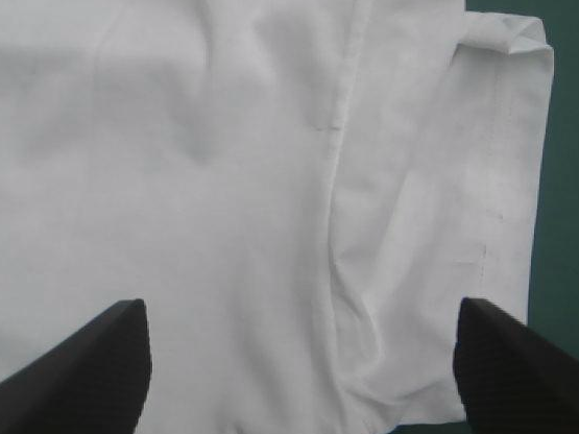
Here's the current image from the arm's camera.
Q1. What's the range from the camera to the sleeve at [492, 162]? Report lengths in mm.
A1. Maybe 218 millimetres.

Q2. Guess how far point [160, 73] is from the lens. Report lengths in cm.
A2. I'd say 23.8 centimetres.

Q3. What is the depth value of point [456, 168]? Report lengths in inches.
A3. Roughly 8.7 inches from the viewpoint.

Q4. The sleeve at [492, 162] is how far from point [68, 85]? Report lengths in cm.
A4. approx 19.6 centimetres

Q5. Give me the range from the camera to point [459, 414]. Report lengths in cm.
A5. Looks like 21.9 centimetres.

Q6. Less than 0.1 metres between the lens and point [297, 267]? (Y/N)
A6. N

